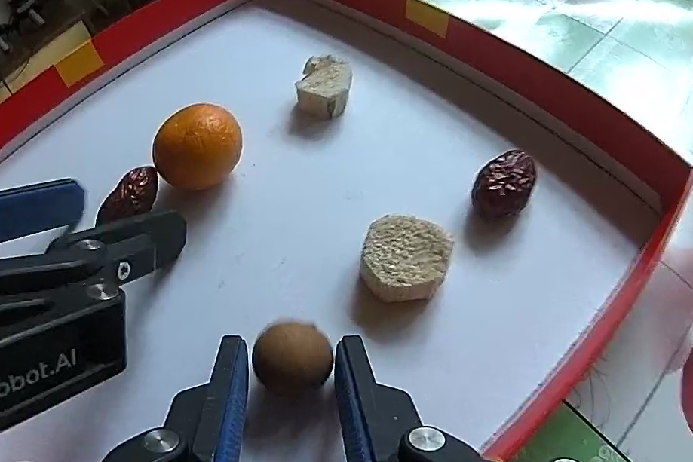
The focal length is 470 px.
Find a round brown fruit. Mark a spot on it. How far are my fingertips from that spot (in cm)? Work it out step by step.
Where the fingertips would meet: at (287, 363), depth: about 12.9 cm
Round brown fruit: at (292, 356), depth: about 11.6 cm
Forward = object depth - fingertip depth = 11.6 - 12.9 = -1.3 cm
Right of the fingertips: about 0.1 cm
Down from the fingertips: about -0.6 cm
Distance = sqrt(forward^2 + right^2 + down^2) = sqrt((-1.3)^2 + 0.1^2 + (-0.6)^2) = 1.4 cm
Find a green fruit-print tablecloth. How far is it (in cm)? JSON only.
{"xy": [656, 16], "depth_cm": 20.2}
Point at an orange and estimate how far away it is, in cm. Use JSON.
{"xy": [197, 145], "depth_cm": 15.8}
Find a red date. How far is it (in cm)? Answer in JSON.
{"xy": [129, 191], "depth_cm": 16.1}
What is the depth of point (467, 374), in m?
0.124
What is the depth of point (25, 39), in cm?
144.2
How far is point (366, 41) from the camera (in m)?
0.220
